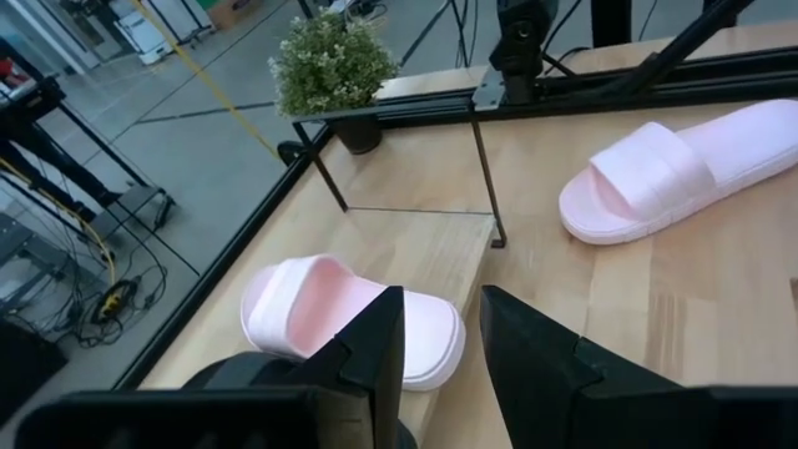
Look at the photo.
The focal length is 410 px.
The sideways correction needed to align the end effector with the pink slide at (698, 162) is 9.9 in to the right.
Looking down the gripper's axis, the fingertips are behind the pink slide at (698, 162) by 10.1 in.
